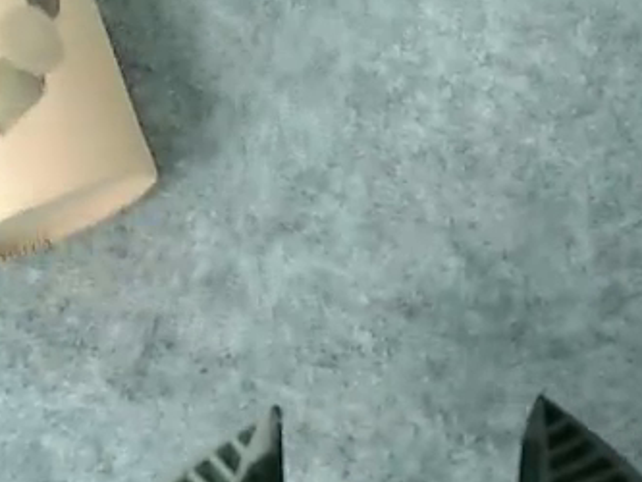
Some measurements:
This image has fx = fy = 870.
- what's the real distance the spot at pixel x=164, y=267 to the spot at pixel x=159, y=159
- 0.027m.
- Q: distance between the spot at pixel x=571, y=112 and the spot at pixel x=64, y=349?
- 0.141m.
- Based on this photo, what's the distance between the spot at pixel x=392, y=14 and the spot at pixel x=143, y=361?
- 0.107m.
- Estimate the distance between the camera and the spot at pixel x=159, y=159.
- 0.221m.
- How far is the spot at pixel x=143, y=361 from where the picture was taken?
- 0.218m.
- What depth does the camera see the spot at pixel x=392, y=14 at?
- 0.224m.
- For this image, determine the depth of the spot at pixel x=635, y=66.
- 0.224m.
